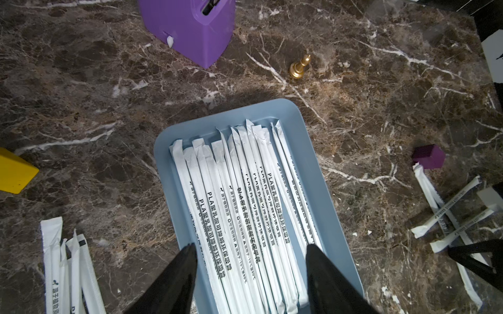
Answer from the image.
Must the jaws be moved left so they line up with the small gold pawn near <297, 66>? no
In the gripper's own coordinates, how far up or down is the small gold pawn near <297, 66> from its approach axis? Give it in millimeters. Move 76 millimeters up.
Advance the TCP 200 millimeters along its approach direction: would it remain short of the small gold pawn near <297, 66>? yes
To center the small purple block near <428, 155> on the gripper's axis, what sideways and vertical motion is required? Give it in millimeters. Move 316 millimeters right and 54 millimeters down.
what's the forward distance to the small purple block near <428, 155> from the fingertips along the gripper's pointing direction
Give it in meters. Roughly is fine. I'd say 0.21 meters.
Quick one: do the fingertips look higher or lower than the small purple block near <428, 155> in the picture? The fingertips are lower in the picture.
